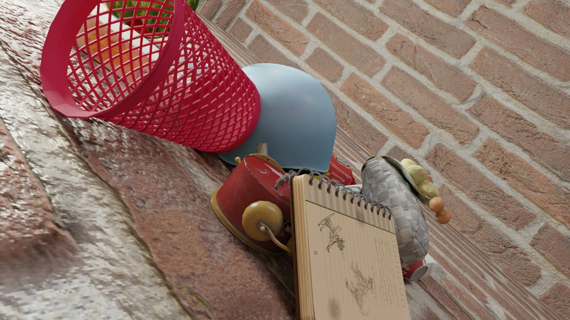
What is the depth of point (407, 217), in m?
0.61
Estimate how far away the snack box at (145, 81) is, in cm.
66.8
